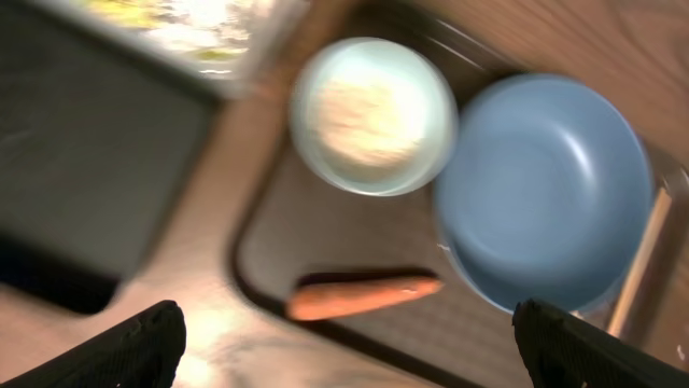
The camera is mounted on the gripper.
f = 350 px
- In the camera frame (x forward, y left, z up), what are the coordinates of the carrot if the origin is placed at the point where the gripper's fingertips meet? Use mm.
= (179, 15, -50)
